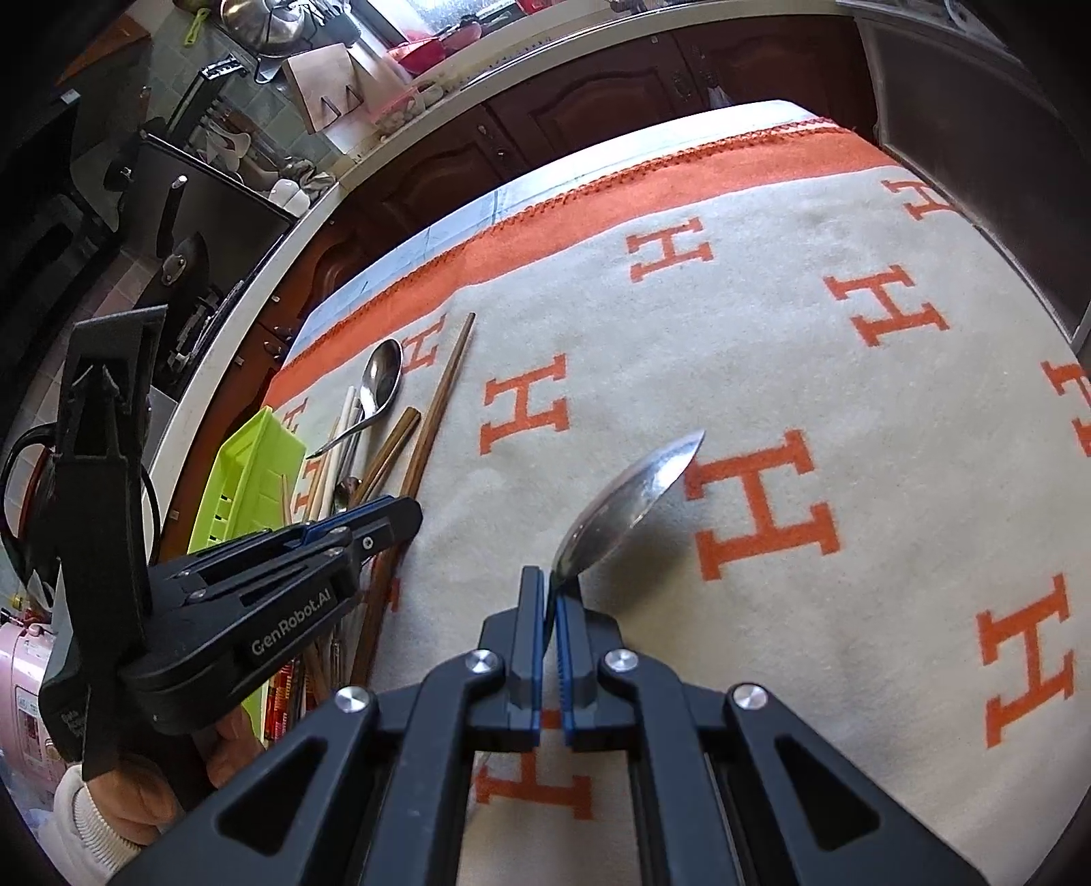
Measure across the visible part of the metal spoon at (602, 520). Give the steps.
True size ≈ 1.4 cm
Edges: (586, 508), (623, 537)
Apparent size = sqrt((623 - 586)^2 + (537 - 508)^2) = 47 px
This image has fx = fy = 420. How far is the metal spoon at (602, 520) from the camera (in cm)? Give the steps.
Distance = focal length * true size / apparent size = 420 * 1.4 / 47 = 12.5 cm
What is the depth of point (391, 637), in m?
0.168
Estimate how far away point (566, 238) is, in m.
0.246
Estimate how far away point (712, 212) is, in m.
0.194
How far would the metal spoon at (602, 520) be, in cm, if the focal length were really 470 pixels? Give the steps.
Distance = focal length * true size / apparent size = 470 * 1.4 / 47 = 14.0 cm
